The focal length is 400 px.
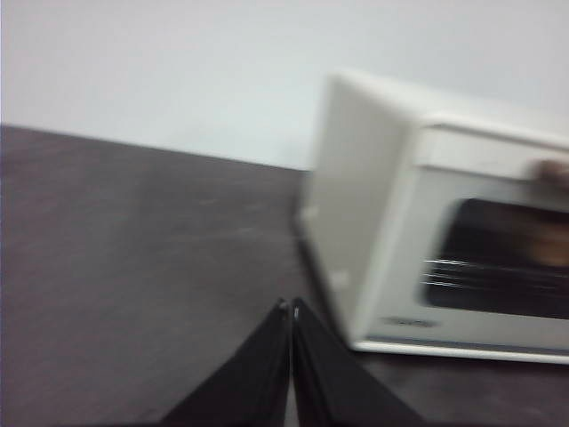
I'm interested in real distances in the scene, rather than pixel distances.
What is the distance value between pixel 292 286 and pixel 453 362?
0.530 ft

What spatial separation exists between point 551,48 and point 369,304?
25.19 inches

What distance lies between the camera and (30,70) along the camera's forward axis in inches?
24.19

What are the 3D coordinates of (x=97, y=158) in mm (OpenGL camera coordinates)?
(-293, 84, -614)

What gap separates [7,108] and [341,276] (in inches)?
24.27

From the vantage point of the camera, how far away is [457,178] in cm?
24.7

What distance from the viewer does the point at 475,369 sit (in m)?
0.352

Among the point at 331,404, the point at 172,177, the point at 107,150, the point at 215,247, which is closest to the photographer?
the point at 331,404

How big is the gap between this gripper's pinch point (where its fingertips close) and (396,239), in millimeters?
155

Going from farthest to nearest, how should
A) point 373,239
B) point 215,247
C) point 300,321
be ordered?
point 215,247
point 373,239
point 300,321

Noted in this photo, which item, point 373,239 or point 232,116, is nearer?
point 373,239

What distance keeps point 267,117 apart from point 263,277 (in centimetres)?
35.9

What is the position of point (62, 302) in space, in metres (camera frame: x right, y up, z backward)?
(-0.183, -0.071, -0.326)

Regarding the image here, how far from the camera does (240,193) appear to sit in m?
0.604

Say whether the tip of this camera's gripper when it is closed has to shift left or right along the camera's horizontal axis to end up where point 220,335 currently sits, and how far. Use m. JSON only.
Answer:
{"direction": "left", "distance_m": 0.058}

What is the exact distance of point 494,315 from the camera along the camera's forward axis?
1.008 ft

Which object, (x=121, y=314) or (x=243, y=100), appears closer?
(x=121, y=314)

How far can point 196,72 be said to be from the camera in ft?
2.104

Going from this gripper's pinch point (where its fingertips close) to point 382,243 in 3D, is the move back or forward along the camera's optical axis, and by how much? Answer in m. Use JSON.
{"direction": "forward", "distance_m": 0.142}

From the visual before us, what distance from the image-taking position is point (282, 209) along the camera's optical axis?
583mm

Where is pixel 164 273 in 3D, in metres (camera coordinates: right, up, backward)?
(-0.122, -0.057, -0.387)

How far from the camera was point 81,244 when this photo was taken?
1.320 ft

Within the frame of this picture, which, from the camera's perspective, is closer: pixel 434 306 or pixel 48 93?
pixel 434 306

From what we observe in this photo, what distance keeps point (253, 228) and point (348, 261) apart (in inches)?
8.63

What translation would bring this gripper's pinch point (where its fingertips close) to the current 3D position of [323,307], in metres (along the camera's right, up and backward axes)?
(0.030, -0.060, -0.264)

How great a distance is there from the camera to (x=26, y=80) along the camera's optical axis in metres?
0.621

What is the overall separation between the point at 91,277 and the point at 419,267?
10.95 inches
